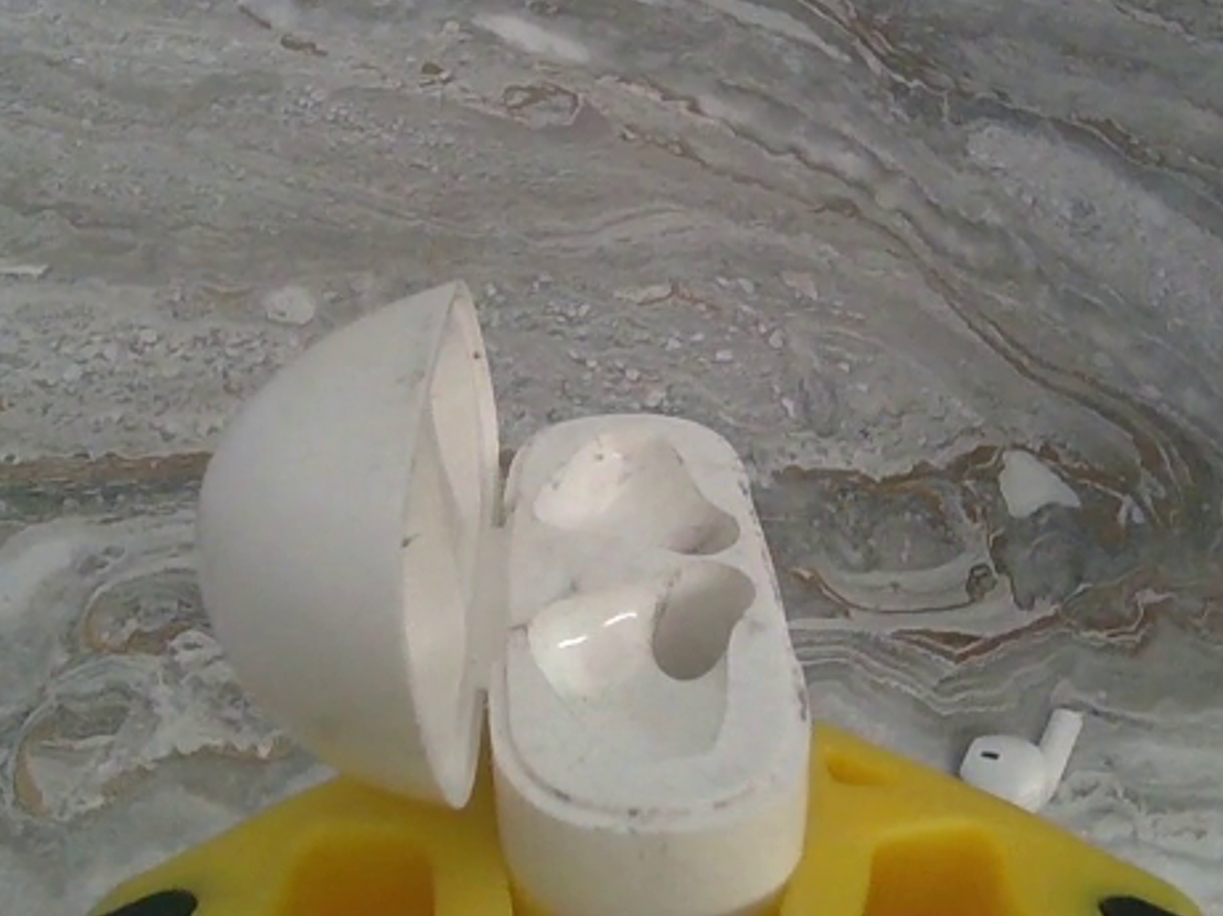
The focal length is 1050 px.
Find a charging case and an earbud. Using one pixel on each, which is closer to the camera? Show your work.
Charging case: pixel (407, 606), depth ≈ 5.7 cm
Earbud: pixel (1020, 768), depth ≈ 20.6 cm
Compare the depths: 5.7 < 20.6
Closer: charging case
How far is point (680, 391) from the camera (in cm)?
24.1
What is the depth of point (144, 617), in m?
0.18
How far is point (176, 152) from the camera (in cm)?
23.9
